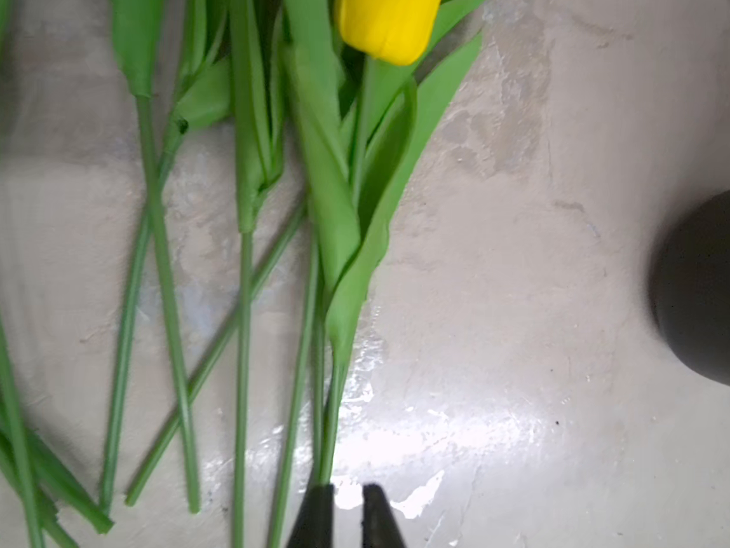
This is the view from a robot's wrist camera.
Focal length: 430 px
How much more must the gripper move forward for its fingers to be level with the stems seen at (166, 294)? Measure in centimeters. 9.4 centimetres
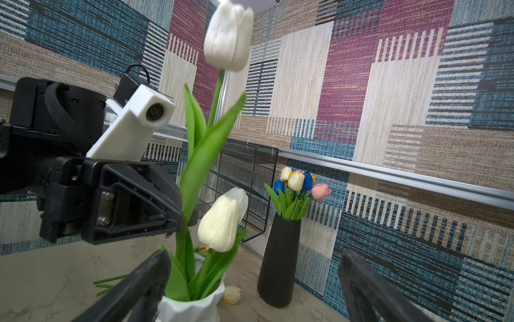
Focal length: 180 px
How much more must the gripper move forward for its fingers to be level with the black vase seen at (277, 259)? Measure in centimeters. 24.8 centimetres
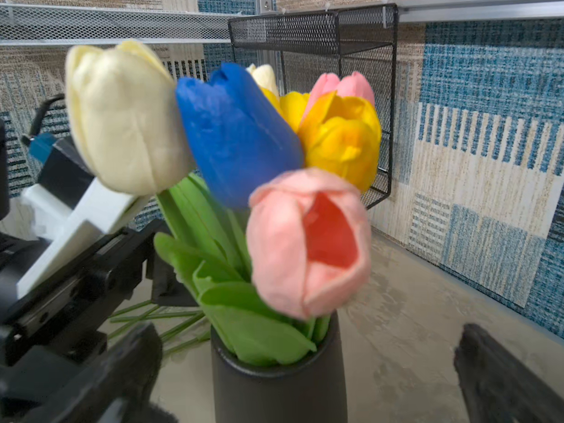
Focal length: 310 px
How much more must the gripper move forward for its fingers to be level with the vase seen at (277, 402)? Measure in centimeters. 2.5 centimetres
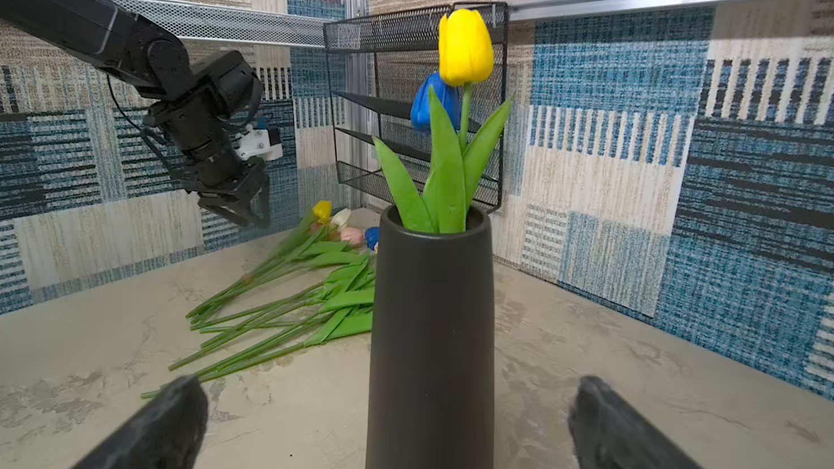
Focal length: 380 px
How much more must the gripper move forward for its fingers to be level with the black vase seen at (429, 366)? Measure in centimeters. 9.7 centimetres
